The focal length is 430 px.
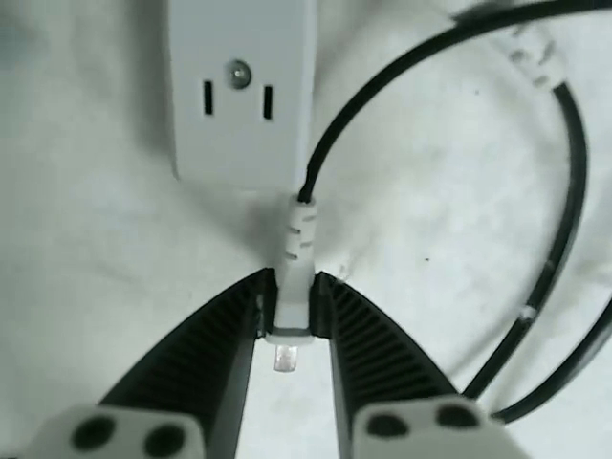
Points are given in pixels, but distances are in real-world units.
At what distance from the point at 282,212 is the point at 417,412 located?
0.06 meters

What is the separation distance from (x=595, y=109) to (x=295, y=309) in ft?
0.30

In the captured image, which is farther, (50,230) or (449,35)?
(50,230)

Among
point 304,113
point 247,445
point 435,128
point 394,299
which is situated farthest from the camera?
point 247,445

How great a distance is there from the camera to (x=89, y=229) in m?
0.12

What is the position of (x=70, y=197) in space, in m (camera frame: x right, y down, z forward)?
(-0.068, -0.009, 0.119)

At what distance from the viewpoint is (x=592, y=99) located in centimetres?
10.4

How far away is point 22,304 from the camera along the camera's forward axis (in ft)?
0.45

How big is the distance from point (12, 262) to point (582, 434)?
8.05 inches

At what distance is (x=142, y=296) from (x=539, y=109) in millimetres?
123

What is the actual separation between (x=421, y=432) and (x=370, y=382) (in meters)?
0.02

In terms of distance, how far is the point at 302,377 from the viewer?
0.15 meters

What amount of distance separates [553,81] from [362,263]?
0.215 ft

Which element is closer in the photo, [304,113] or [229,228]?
[304,113]

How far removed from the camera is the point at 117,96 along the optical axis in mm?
106

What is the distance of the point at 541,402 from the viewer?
0.457 feet

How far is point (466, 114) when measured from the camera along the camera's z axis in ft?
0.35

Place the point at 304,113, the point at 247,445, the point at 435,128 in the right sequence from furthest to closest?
the point at 247,445, the point at 435,128, the point at 304,113

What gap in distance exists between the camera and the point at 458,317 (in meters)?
0.14

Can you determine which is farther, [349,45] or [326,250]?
[326,250]

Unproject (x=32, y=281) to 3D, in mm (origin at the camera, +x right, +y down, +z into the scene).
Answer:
(-87, 16, 133)

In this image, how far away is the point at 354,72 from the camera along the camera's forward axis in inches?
4.00

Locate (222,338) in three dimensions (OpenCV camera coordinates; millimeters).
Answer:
(-22, 25, 100)
